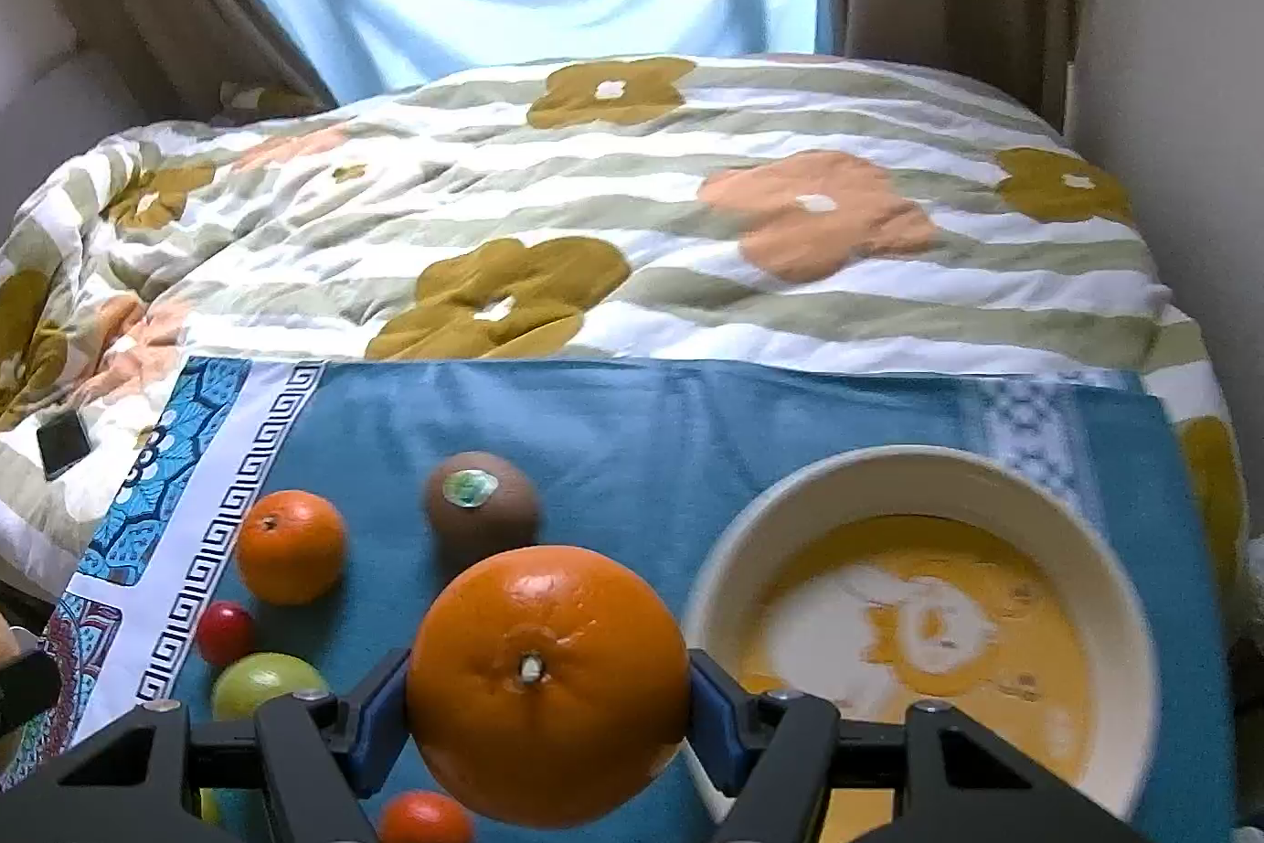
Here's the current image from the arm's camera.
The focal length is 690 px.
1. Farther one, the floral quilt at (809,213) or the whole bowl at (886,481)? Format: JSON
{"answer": "floral quilt"}
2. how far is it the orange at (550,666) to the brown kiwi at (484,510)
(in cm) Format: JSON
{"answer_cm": 19.1}
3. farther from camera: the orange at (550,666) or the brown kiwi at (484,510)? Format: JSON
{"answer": "brown kiwi"}
